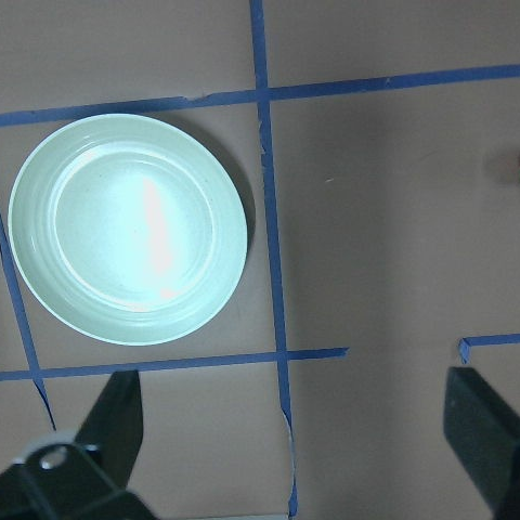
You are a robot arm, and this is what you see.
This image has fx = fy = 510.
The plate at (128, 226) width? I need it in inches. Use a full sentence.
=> The true width of the plate at (128, 226) is 7.7 in.
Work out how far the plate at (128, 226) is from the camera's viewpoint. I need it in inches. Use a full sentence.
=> As far as I can tell, the plate at (128, 226) is 17.2 in from the camera.
